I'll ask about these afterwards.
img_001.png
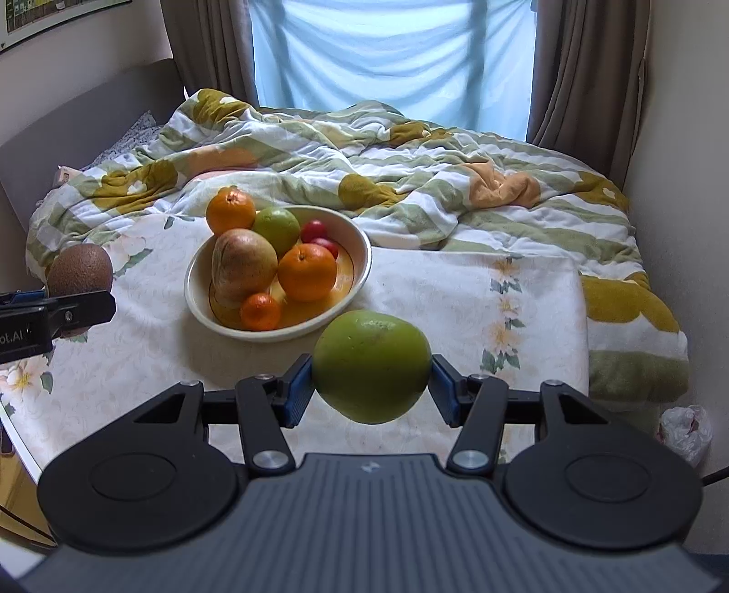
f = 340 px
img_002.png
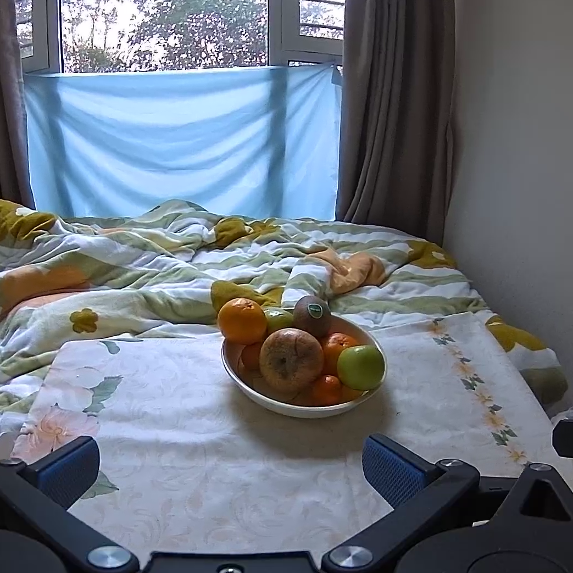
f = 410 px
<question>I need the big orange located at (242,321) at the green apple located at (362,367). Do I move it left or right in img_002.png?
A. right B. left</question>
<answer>A</answer>
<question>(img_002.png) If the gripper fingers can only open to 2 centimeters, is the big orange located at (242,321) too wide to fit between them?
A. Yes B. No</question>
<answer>A</answer>
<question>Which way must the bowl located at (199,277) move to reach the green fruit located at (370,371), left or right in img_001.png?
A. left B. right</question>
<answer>B</answer>
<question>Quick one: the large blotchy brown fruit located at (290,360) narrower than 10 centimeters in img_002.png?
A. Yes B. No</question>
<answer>A</answer>
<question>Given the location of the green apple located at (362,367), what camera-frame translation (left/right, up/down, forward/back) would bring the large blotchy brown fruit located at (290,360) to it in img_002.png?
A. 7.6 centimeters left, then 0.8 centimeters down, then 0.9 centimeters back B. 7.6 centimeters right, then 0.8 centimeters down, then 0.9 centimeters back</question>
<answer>B</answer>
